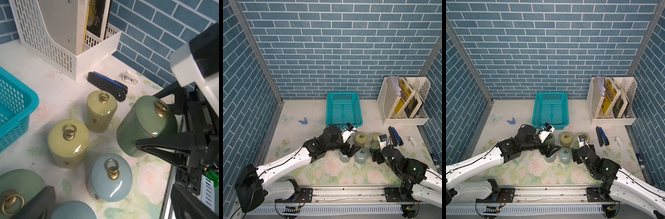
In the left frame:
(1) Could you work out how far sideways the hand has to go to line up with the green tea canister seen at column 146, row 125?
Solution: Close to 2.0 inches to the right.
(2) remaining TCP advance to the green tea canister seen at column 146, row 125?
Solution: 3.7 inches or so.
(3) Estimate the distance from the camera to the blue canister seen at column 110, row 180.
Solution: 8.5 inches from the camera.
